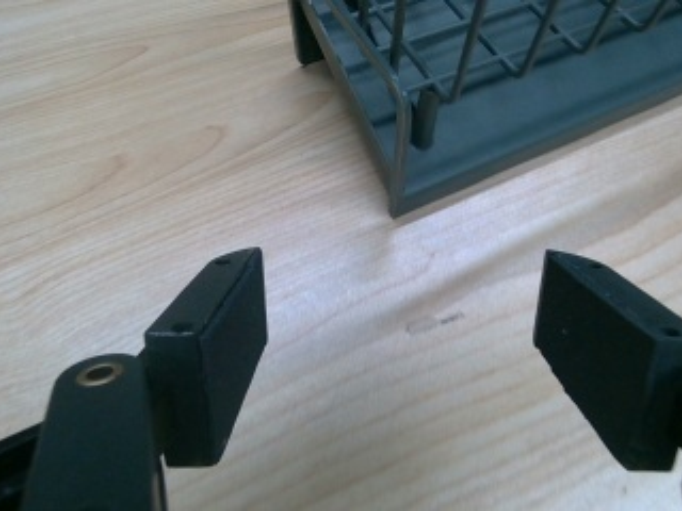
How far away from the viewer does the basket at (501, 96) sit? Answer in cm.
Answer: 18.2
